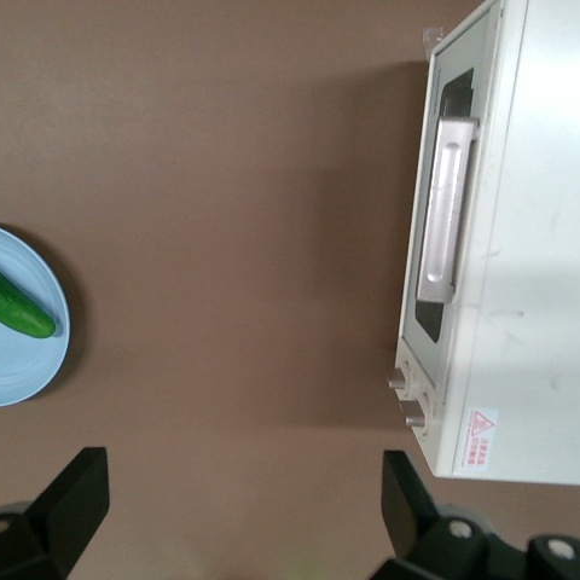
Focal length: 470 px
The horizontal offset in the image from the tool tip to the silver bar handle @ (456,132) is 12.9cm to the right.
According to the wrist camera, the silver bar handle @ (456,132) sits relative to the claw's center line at 14.1cm up.
